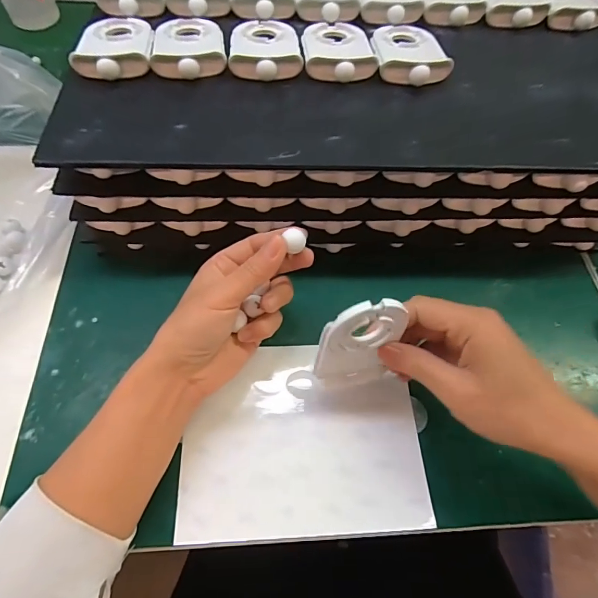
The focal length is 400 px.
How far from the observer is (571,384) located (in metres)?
0.33

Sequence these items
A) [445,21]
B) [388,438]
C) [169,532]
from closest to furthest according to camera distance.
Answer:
[169,532], [388,438], [445,21]

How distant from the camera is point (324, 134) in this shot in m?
0.30

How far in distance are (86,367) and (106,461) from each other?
0.10 meters

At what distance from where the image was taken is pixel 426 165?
0.29m

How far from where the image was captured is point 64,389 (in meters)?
0.31

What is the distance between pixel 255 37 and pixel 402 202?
7.60 inches

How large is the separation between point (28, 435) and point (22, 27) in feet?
1.90

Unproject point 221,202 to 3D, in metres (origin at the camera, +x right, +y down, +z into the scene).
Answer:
(-0.064, -0.079, 0.329)

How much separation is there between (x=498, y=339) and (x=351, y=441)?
0.13 m

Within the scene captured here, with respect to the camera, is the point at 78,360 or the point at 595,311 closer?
the point at 78,360

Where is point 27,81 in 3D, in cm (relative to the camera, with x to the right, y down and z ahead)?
(-24.5, -19.7, 36.3)

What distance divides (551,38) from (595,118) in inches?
4.77

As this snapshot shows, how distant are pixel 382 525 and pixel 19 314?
13.08 inches

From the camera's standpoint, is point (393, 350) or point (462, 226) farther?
point (462, 226)

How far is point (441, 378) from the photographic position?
250 millimetres

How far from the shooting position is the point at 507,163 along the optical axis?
29.3 centimetres

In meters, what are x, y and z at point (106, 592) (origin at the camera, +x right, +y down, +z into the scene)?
(-0.113, 0.173, 0.236)

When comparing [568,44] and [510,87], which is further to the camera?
[568,44]

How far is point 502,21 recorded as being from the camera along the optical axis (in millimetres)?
380

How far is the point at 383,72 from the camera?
1.073ft

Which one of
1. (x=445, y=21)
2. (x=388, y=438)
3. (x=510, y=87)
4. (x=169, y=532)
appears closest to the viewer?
(x=169, y=532)

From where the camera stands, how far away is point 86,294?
35.4cm
